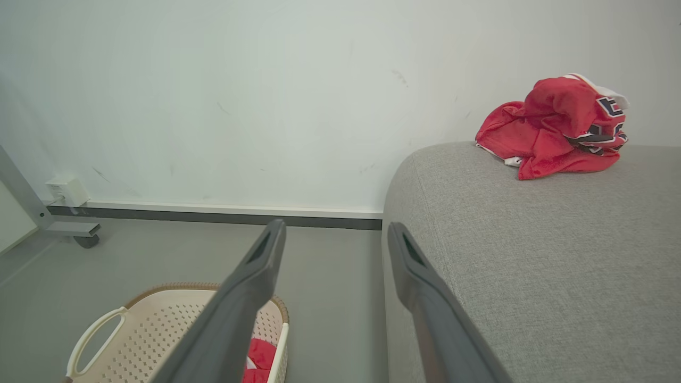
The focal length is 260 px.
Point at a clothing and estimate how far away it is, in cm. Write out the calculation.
Position in the image: (556, 131)
Endpoints: (547, 79), (558, 172)
Size in the image = √((558 - 547)² + (172 - 79)²) = 94 px
Physical size ≈ 11.3 cm
Distance from the camera = focal length × physical size / size in the image = 260 × 11.3 / 94 = 31.3 cm
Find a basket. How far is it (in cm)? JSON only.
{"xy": [159, 314], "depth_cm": 45.0}
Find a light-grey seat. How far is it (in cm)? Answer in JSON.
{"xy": [551, 249], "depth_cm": 23.0}
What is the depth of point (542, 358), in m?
0.17
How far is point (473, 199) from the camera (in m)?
0.31
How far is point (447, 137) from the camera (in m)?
0.60
